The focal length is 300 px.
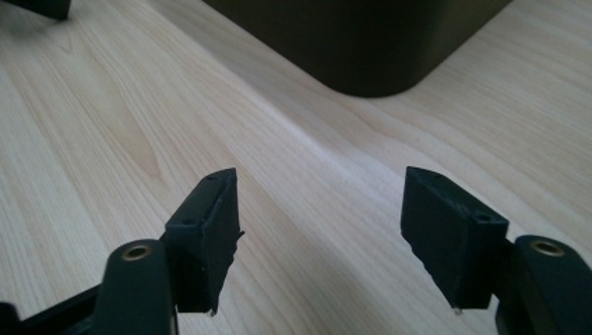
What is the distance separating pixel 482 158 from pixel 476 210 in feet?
0.340

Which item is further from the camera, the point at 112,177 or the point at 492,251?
the point at 112,177

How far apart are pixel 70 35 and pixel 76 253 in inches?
7.09

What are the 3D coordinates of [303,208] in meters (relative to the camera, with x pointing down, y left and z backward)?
(0.020, -0.004, -0.151)

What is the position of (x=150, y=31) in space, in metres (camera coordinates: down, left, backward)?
(-0.104, 0.110, -0.228)

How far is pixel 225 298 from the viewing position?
133 millimetres

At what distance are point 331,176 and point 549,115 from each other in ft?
0.422

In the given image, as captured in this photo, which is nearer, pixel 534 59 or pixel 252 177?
pixel 252 177

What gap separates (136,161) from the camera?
17.1 cm

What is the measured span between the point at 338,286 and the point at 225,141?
0.098 m

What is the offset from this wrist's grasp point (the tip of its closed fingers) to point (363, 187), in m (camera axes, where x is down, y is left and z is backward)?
(0.002, -0.026, -0.042)

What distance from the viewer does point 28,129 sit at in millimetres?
188

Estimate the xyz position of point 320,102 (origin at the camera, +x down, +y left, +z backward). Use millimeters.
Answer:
(-40, -15, -183)

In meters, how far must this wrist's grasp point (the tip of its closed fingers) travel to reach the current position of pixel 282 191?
0.046

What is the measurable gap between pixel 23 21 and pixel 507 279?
0.352 m

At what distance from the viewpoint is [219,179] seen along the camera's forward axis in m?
0.091

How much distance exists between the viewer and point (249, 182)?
0.525 ft

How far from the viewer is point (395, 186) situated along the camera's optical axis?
15.4 cm

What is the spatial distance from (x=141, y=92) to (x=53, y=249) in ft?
0.339

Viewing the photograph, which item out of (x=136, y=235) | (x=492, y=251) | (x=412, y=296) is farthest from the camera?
(x=136, y=235)

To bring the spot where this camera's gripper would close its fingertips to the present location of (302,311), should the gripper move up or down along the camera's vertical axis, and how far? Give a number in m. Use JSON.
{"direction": "down", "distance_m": 0.053}

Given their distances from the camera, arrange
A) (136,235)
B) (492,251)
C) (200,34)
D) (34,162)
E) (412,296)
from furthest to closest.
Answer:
(200,34) > (34,162) > (136,235) > (412,296) > (492,251)

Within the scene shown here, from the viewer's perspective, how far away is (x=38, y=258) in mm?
147

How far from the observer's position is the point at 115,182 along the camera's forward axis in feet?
0.542

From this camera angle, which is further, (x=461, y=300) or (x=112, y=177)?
(x=112, y=177)

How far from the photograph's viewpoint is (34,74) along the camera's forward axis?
0.212 metres

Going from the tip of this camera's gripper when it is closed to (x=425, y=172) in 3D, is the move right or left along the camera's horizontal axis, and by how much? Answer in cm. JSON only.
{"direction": "right", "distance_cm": 3.2}
